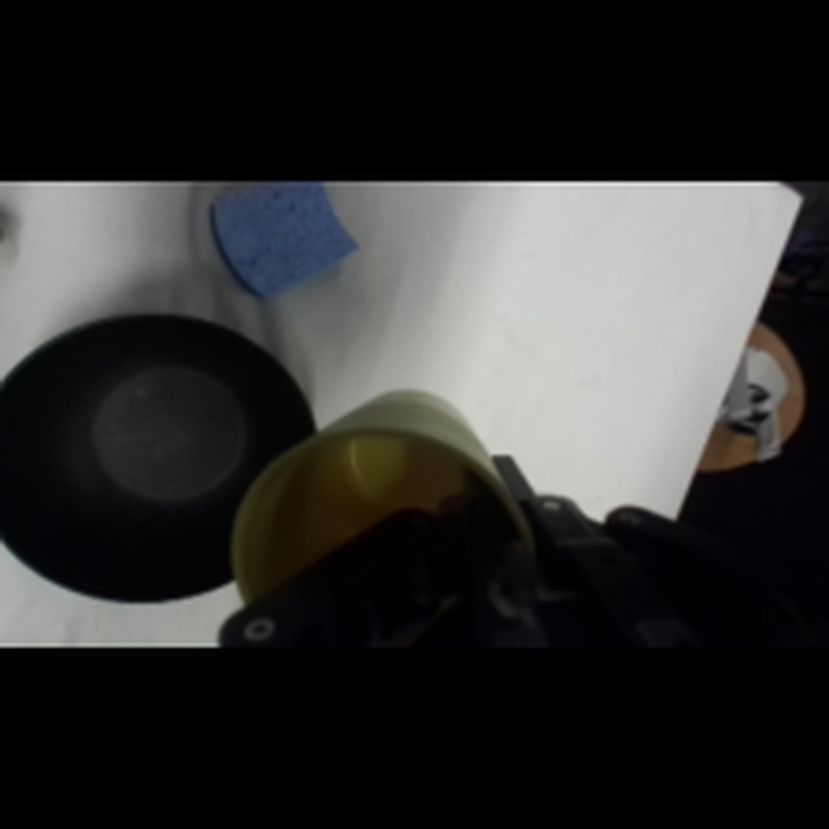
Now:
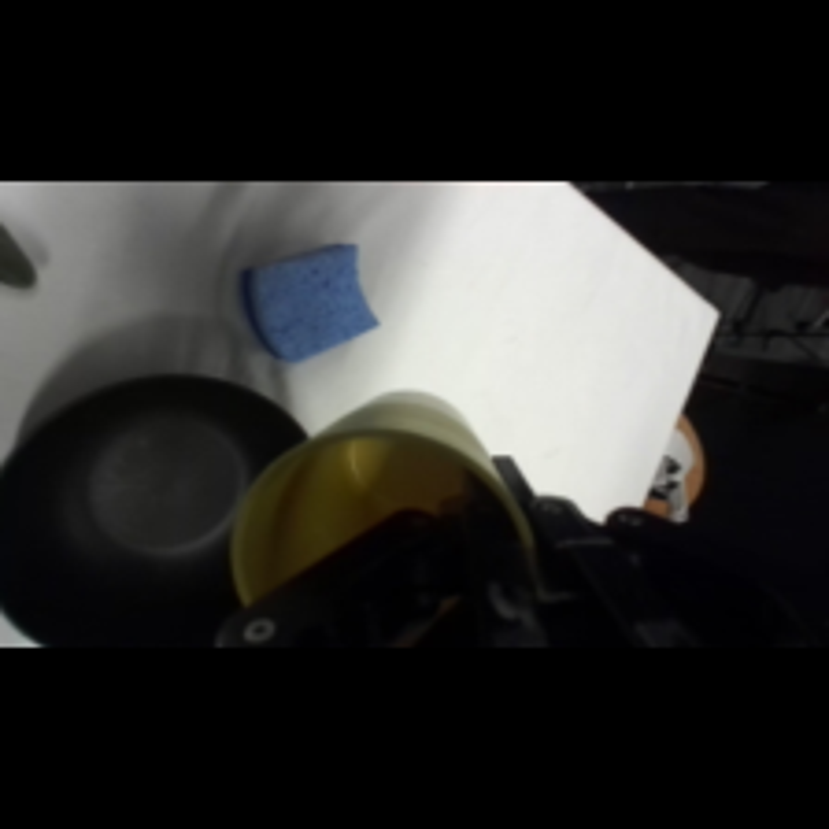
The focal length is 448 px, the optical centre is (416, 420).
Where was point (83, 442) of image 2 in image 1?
[79, 392]
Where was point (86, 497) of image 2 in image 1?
[95, 447]
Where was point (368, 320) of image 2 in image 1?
[344, 243]
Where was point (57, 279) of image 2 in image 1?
[30, 233]
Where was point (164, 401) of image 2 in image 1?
[149, 348]
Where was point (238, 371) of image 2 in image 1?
[224, 313]
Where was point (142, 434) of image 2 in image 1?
[137, 384]
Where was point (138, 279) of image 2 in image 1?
[108, 226]
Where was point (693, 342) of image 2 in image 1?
[765, 245]
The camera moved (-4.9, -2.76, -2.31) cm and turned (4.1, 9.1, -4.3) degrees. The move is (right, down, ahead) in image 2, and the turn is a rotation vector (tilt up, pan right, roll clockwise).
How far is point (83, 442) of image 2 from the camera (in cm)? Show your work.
In image 1: (79, 392)
Lens distortion: small
With the camera's turn undone = (79, 392) rotated by (-4.1, -9.1, 4.3) degrees = (-44, 391)
Shift in x = -44 − 83 = -127 px
Pixels from centre = -44 − 416 = -460 px
Depth = (focal length × move right − pixels from centre × move ahead) / shift = (448 × (-4.9) − (-460) × (-2.31)) / (-127) = (-2195.2 − 1062.6) / (-127) = -3257.8 / (-127) = 25.7 cm
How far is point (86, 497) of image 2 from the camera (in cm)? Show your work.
In image 1: (95, 447)
Lens distortion: small
With the camera's turn undone = (95, 447) rotated by (-4.1, -9.1, 4.3) degrees = (-33, 455)
Shift in x = -33 − 86 = -119 px
Pixels from centre = -33 − 416 = -449 px
Depth = (focal length × move right − pixels from centre × move ahead) / shift = (448 × (-4.9) − (-449) × (-2.31)) / (-119) = (-2195.2 − 1037.19) / (-119) = -3232.39 / (-119) = 27.2 cm
